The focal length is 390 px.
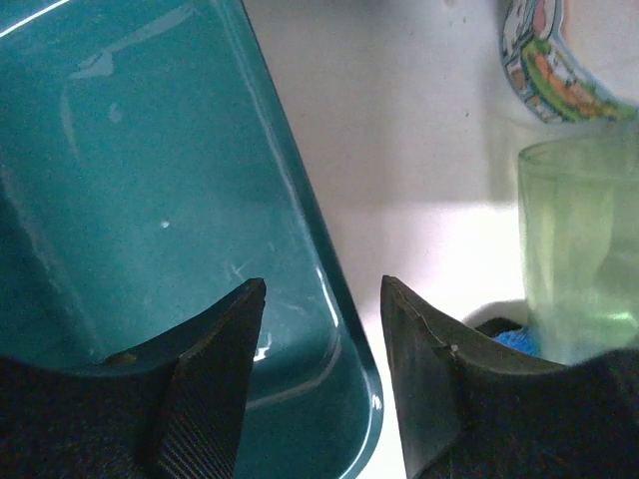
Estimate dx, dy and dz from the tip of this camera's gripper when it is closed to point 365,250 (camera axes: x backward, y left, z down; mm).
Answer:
(-45, -27, -13)

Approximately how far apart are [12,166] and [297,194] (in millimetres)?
139

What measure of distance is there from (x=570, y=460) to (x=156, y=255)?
19.0cm

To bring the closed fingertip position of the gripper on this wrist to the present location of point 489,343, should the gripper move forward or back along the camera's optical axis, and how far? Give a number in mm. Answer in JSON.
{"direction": "back", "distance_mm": 65}

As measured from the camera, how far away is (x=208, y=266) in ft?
0.642

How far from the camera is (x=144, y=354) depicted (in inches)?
3.06

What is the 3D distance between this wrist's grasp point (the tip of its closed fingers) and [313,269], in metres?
0.045

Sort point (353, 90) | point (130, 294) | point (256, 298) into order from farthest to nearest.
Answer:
1. point (130, 294)
2. point (353, 90)
3. point (256, 298)

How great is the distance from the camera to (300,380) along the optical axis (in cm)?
20.0

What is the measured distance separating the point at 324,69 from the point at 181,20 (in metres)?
0.067

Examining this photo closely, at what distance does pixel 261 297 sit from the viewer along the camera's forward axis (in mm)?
146

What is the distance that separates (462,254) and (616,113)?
8.7cm

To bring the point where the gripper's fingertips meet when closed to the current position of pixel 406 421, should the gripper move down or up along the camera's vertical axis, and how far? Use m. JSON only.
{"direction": "down", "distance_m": 0.030}

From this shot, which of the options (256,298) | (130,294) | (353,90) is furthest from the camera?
(130,294)

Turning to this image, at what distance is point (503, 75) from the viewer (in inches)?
6.82

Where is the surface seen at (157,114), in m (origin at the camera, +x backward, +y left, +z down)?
(-0.183, 0.078, -0.060)

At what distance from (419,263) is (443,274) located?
1.3cm

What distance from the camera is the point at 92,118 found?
184 mm

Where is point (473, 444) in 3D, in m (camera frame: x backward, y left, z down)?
(-0.062, -0.024, 0.032)

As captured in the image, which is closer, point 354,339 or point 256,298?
point 256,298

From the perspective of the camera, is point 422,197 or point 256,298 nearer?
point 256,298

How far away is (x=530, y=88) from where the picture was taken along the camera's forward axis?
15.6 cm

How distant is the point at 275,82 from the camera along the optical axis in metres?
0.179

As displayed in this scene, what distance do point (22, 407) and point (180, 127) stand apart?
16.7 cm

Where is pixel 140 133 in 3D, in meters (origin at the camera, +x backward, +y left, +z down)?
(-0.185, 0.087, -0.052)

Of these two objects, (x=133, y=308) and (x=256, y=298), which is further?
(x=133, y=308)

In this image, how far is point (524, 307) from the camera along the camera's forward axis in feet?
0.637
